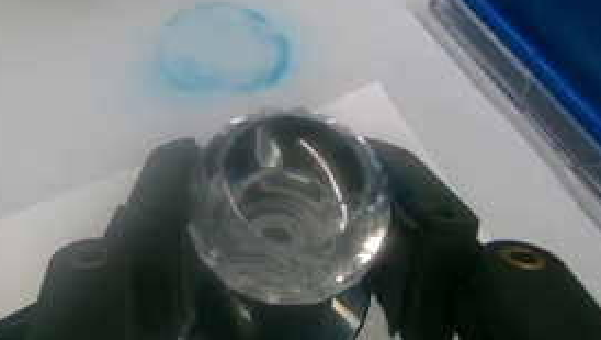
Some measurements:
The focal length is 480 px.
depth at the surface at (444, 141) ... 6.6 in
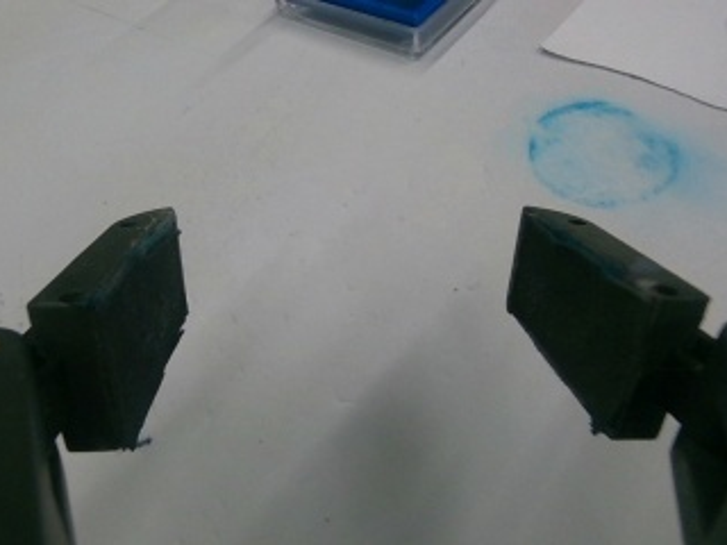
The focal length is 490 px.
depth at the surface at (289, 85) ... 8.5 in
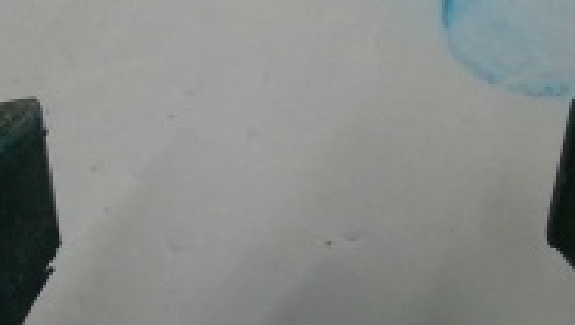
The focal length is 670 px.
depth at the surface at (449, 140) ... 5.5 in
